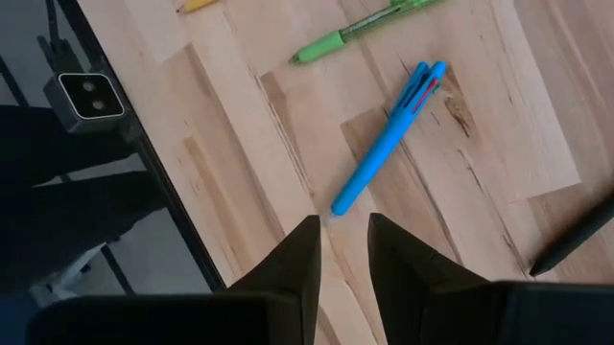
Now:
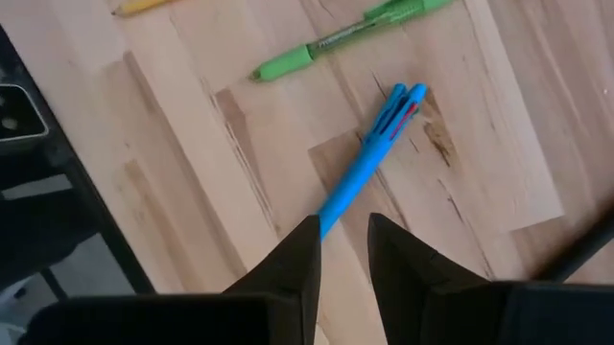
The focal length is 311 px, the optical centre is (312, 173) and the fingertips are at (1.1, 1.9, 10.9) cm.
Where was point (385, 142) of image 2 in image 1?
[408, 115]
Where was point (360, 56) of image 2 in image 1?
[386, 38]
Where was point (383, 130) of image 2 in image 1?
[406, 104]
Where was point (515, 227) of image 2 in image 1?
[532, 194]
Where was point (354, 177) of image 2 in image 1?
[380, 148]
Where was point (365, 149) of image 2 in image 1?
[390, 122]
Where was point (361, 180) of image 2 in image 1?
[386, 150]
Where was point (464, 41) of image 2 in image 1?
[482, 21]
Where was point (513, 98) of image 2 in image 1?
[530, 72]
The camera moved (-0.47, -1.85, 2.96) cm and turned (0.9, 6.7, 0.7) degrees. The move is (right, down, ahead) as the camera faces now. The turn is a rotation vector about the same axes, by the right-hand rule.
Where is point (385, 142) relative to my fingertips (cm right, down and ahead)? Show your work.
Same point in image 1: (408, 115)
Lens distortion: small
With the camera's turn undone = (408, 115) rotated by (-0.9, -6.7, -0.7) degrees = (369, 121)
Parallax in y = 121 − 142 = -21 px
Pixels from centre = 121 − 173 = -52 px
Depth = (focal length × move down − pixels from centre × move ahead) ÷ parallax = (311 × (-1.85) − (-52) × 2.96) ÷ (-21) = (-575.35 − (-153.92)) ÷ (-21) = -421.43 ÷ (-21) = 20.1 cm
Right of the camera = (x − centre x) × depth ÷ focal length = (385 − 312) × 20.1 ÷ 311 = 4.7 cm
Down from the camera = (y − centre y) × depth ÷ focal length = (142 − 173) × 20.1 ÷ 311 = -2.0 cm
From the fingertips = (right, down, depth) − fingertips = (4.7, -2.0, 20.1) − (1.1, 1.9, 10.9) = (3.6, -3.9, 9.2) cm
Between the fingers? no
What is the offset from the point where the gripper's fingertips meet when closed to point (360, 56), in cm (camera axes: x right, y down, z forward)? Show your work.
Same point in image 1: (386, 38)
Lens distortion: small
With the camera's turn undone = (386, 38) rotated by (-0.9, -6.7, -0.7) degrees = (347, 46)
Parallax in x = 347 − 360 = -13 px
Pixels from centre = 347 − 312 = 35 px
Depth = (focal length × move right − pixels from centre × move ahead) ÷ parallax = (311 × (-0.47) − 35 × 2.96) ÷ (-13) = (-146.17 − 103.6) ÷ (-13) = -249.77 ÷ (-13) = 19.2 cm
Right of the camera = (x − centre x) × depth ÷ focal length = (360 − 312) × 19.2 ÷ 311 = 3.0 cm
Down from the camera = (y − centre y) × depth ÷ focal length = (56 − 173) × 19.2 ÷ 311 = -7.2 cm
From the fingertips = (right, down, depth) − fingertips = (3.0, -7.2, 19.2) − (1.1, 1.9, 10.9) = (1.9, -9.1, 8.3) cm
Between the fingers? no
